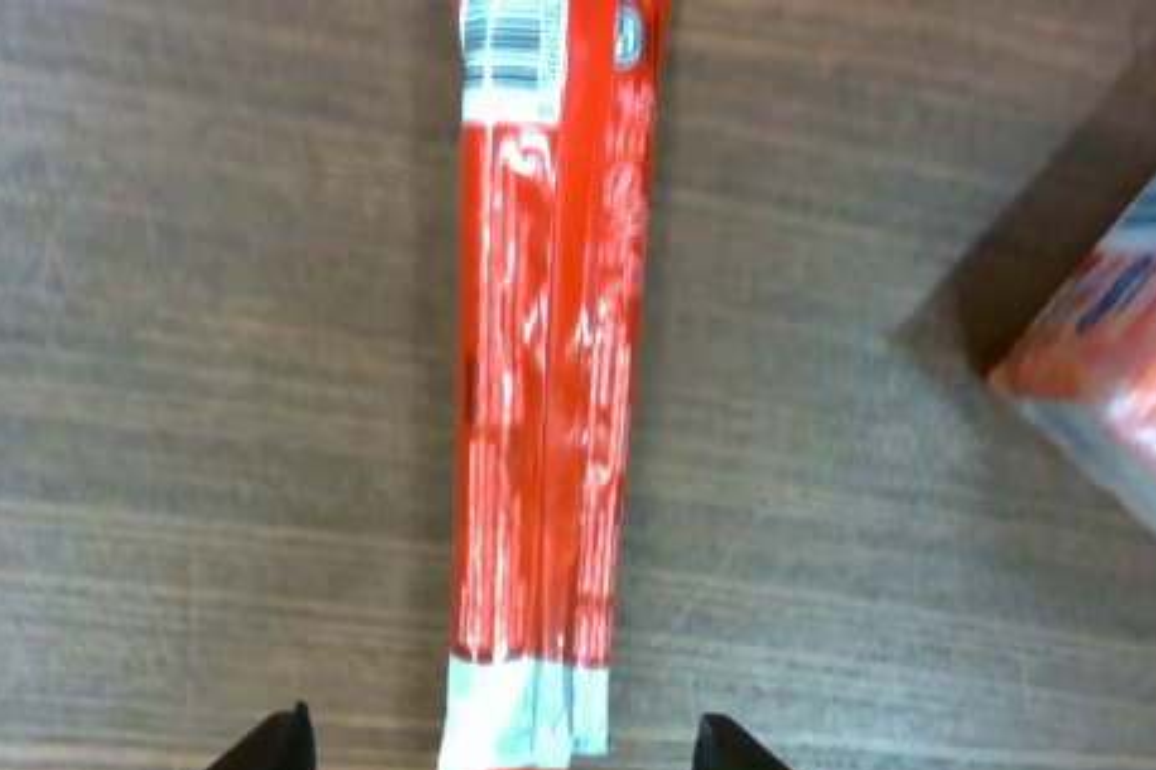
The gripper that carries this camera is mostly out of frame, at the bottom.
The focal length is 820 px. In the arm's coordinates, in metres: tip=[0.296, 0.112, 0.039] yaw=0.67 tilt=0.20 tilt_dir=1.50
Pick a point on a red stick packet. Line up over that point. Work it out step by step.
Red stick packet: at (564, 54)
Spot straight below the gripper: (474, 627)
Gap right in the image ~ 0.013 m
Gap up in the image ~ 0.080 m
Image right, in the arm's axes = (cos(yaw), sin(yaw)) = (cos(0.67), sin(0.67)) = (0.784, 0.621)
Image up, in the arm's axes = (-sin(yaw), cos(yaw)) = (-0.621, 0.784)
Move = gap right * image right + gap up * image up = 0.013 * (0.784, 0.621) + 0.080 * (-0.621, 0.784) = (-0.039, 0.071) m
Goal = tip + move = (0.296, 0.112) + (-0.039, 0.071) = (0.257, 0.183) m
Length of the move = sqrt((-0.039)**2 + 0.071**2) = 0.081 m
Already lined up (within 0.02 m)? 0.081 >= 0.02, so no
